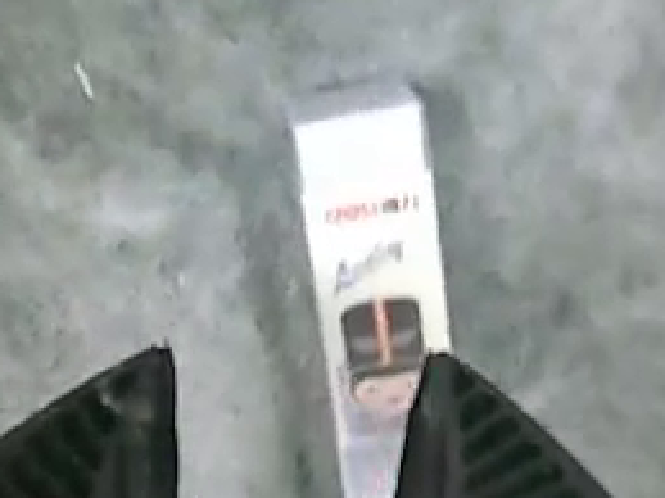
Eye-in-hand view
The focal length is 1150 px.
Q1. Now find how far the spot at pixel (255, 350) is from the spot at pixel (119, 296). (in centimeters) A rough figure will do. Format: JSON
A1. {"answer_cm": 2}

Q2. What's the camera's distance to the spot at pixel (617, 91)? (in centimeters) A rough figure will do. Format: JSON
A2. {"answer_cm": 15}

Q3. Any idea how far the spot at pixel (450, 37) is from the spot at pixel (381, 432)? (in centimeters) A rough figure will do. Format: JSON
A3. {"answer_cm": 5}

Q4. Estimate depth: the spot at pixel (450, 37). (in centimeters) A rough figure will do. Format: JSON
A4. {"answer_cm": 15}

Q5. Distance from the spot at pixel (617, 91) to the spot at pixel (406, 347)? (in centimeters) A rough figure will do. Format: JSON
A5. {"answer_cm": 4}

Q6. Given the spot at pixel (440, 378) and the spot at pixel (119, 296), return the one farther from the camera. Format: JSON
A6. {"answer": "spot at pixel (119, 296)"}

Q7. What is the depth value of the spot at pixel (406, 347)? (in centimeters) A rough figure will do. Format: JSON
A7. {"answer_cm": 15}

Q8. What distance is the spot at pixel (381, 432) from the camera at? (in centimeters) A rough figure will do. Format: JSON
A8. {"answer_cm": 16}

